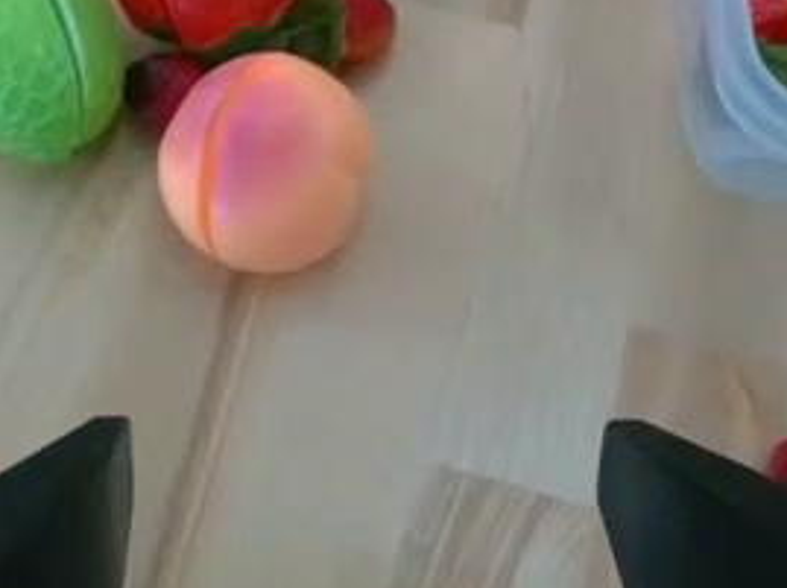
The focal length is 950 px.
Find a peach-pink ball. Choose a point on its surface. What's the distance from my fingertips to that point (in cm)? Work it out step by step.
Where the fingertips would meet: at (371, 459), depth: about 11.0 cm
Peach-pink ball: at (264, 150), depth: about 22.0 cm
Ahead = object depth - fingertip depth = 22.0 - 11.0 = 11.0 cm
Right of the fingertips: about -1.4 cm
Down from the fingertips: about -5.2 cm
Distance = sqrt(ahead^2 + right^2 + down^2) = sqrt(11.0^2 + (-1.4)^2 + (-5.2)^2) = 12.2 cm
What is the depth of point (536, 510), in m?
0.23
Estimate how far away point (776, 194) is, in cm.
25.7
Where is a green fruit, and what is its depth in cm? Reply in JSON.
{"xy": [19, 21], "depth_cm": 23.0}
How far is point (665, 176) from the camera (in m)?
0.26
